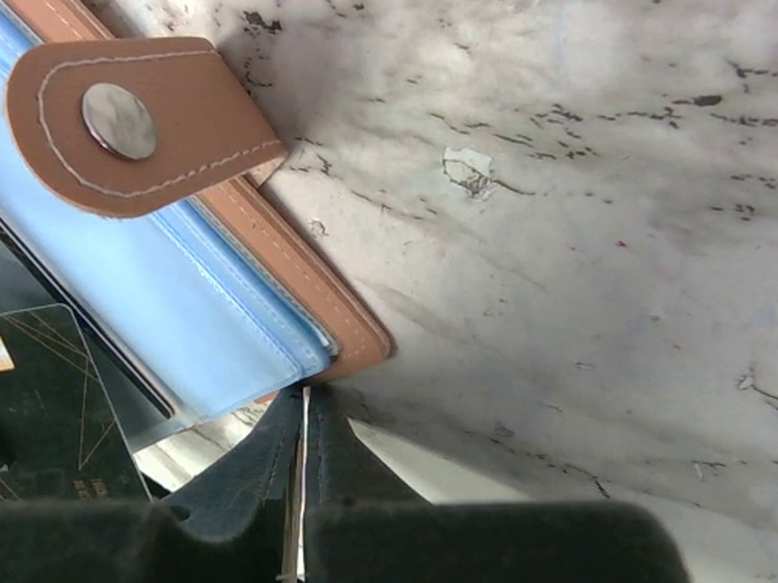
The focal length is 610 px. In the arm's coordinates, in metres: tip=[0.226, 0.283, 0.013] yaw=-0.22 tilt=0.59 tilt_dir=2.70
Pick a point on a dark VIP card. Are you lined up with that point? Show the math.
Dark VIP card: at (13, 373)
Spot straight below the gripper: (318, 391)
Gap right in the image ≈ -0.085 m
Gap up in the image ≈ -0.012 m (measured in the arm's xy plane; from this camera angle, the point appears above the landing spot)
Image right, in the arm's axes = (cos(yaw), sin(yaw)) = (cos(-0.22), sin(-0.22)) = (0.976, -0.218)
Image up, in the arm's axes = (-sin(yaw), cos(yaw)) = (0.218, 0.976)
Move = gap right × image right + gap up × image up = -0.085 × (0.976, -0.218) + (-0.012) × (0.218, 0.976) = (-0.086, 0.007) m
Goal = tip + move = (0.226, 0.283) + (-0.086, 0.007) = (0.140, 0.290) m
Distance to move = √((-0.086)² + 0.007²) = 0.086 m
Lined up (within 0.02 m)? 0.086 ≥ 0.02, so no
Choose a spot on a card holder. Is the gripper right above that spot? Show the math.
Card holder: at (164, 280)
Spot straight below the gripper: (318, 391)
Gap right in the image ≈ -0.032 m
Gap up in the image ≈ 0.031 m
Image right, in the arm's axes = (cos(yaw), sin(yaw)) = (cos(-0.22), sin(-0.22)) = (0.976, -0.218)
Image up, in the arm's axes = (-sin(yaw), cos(yaw)) = (0.218, 0.976)
Move = gap right × image right + gap up × image up = -0.032 × (0.976, -0.218) + 0.031 × (0.218, 0.976) = (-0.024, 0.037) m
Goal = tip + move = (0.226, 0.283) + (-0.024, 0.037) = (0.202, 0.320) m
Distance to move = √((-0.024)² + 0.037²) = 0.044 m
Lined up (within 0.02 m)? 0.044 ≥ 0.02, so no
